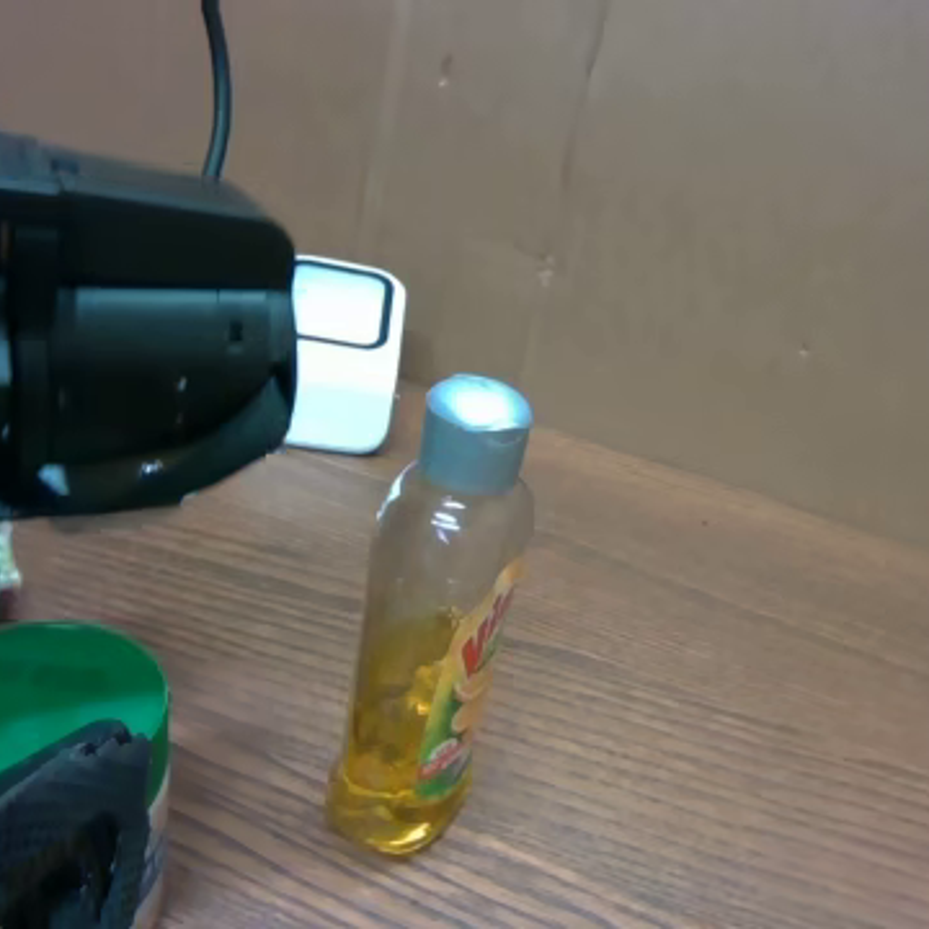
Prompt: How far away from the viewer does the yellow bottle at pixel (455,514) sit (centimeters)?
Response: About 24.0 cm.

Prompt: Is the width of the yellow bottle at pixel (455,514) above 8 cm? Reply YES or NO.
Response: NO.

